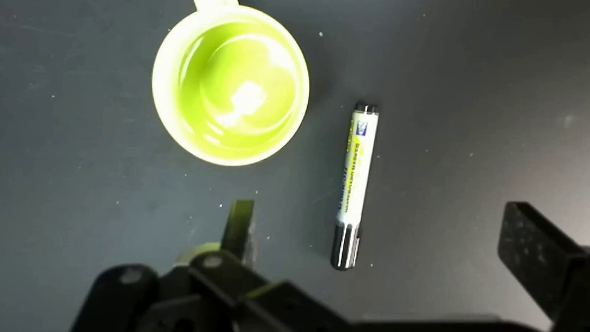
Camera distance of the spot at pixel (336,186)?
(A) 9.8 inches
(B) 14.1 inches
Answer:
(B)
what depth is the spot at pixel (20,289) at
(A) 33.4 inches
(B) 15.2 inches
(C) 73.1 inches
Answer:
(B)
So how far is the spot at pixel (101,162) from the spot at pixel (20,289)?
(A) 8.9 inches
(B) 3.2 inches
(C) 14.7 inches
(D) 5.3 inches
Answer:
(D)
